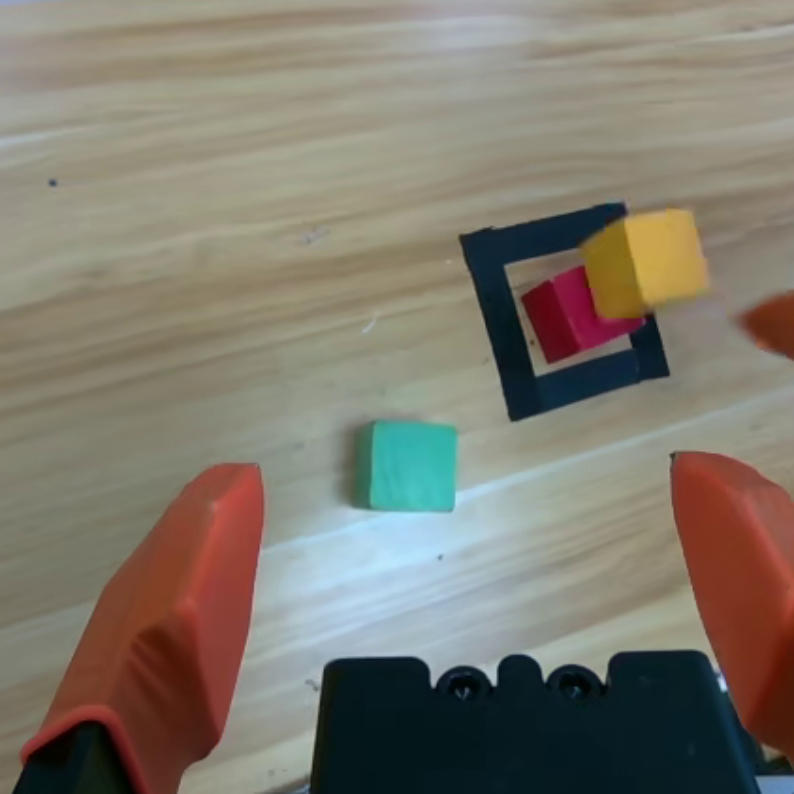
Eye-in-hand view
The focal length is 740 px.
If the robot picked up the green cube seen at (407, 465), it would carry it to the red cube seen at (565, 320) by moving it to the right in the frame.
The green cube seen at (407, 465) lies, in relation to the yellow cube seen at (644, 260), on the left side of it in the image.
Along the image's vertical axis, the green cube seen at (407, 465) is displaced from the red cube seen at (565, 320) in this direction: down.
